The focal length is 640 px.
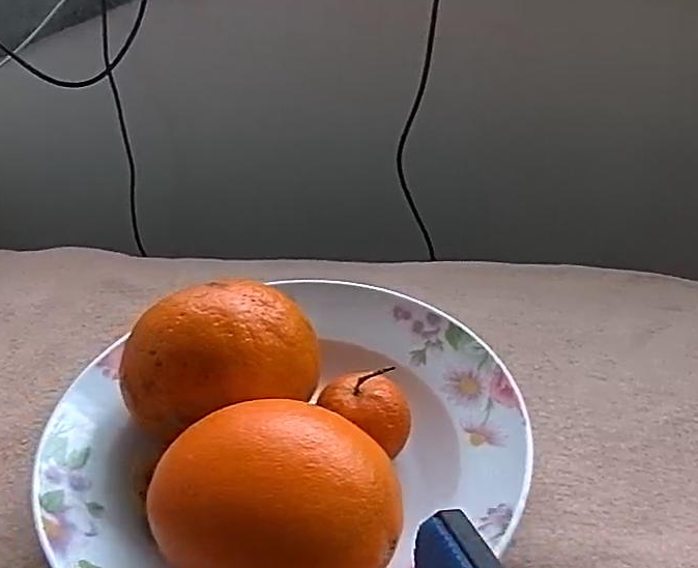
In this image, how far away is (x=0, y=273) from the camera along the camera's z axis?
36.9 cm

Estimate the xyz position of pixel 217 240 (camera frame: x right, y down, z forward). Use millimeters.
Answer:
(-108, -36, 524)

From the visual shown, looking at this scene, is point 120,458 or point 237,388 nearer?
point 237,388

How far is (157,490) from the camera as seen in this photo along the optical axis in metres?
0.173

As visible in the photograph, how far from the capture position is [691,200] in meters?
0.449

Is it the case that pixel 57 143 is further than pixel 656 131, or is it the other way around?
pixel 57 143

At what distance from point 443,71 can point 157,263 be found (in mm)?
236

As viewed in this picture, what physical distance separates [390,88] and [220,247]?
19.7 cm

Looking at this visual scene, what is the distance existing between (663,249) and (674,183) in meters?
0.055

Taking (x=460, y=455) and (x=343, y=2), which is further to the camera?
(x=343, y=2)

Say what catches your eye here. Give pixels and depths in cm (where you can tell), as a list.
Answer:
- small mandarin [366,409]
- floral plate [493,456]: 21.1 cm

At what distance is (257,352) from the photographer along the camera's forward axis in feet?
0.669

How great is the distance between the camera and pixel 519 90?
1.409 feet

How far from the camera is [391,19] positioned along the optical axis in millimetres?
415

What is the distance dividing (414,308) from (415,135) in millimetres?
220

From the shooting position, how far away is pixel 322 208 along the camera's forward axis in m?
0.496

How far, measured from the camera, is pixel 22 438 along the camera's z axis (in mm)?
252

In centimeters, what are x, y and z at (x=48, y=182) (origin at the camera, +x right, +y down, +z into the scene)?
(-26.5, -9.6, 52.3)
